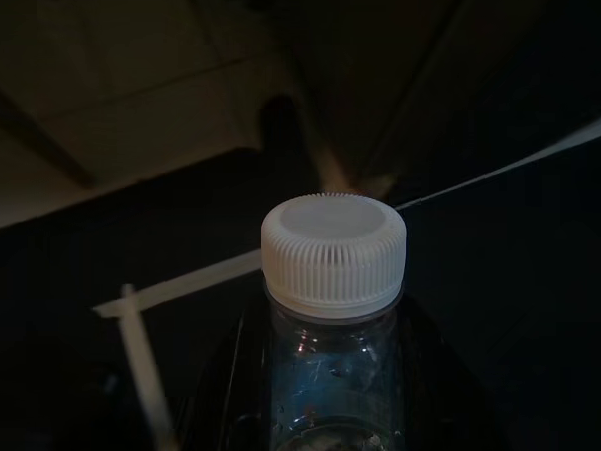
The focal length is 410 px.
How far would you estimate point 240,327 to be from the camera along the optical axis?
0.076 metres

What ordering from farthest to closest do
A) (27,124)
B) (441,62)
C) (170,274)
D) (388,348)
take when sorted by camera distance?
(170,274) > (27,124) > (441,62) > (388,348)

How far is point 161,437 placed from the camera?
51.8cm

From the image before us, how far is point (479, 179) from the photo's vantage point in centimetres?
61.6

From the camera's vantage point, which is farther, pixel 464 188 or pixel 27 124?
pixel 464 188

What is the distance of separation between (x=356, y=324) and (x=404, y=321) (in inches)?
0.40

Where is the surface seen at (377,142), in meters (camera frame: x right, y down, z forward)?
(0.080, -0.086, 0.417)

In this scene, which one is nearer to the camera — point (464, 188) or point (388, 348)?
point (388, 348)

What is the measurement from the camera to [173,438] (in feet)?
1.704

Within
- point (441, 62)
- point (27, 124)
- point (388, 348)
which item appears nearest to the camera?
point (388, 348)

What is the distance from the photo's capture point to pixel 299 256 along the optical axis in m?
0.071

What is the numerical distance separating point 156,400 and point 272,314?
1.741ft

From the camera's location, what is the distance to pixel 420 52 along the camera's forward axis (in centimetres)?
26.6

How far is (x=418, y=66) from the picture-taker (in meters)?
0.277

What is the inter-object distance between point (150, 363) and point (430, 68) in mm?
490

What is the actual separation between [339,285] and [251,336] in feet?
0.064

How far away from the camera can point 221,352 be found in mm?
75

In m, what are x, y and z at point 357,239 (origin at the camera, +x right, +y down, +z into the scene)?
(0.010, 0.002, 0.071)

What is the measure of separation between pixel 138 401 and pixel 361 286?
552mm

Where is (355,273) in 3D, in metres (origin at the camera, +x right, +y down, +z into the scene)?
(0.010, 0.008, 0.071)

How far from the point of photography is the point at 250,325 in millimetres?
77

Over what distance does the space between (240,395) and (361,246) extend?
1.28 inches
